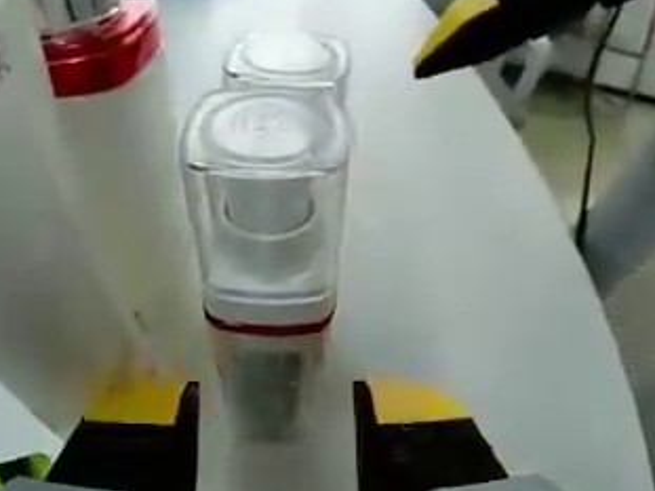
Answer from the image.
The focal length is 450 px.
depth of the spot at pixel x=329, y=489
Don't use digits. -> fourteen centimetres
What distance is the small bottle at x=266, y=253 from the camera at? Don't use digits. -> seven centimetres
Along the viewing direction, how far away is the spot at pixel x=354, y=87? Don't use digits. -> thirty-five centimetres
